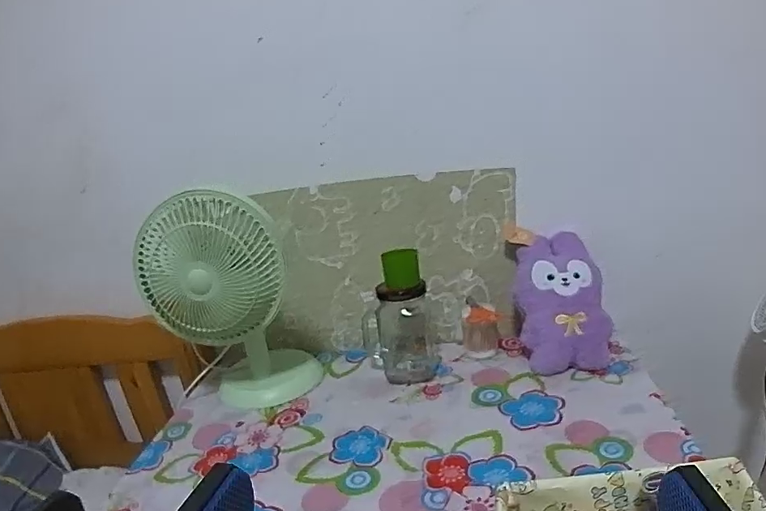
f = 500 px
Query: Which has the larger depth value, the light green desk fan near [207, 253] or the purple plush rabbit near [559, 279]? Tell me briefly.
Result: The purple plush rabbit is more distant.
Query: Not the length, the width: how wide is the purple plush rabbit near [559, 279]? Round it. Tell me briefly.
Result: Approximately 12 centimetres.
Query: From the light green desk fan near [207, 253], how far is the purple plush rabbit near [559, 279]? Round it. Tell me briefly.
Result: Looks like 49 centimetres.
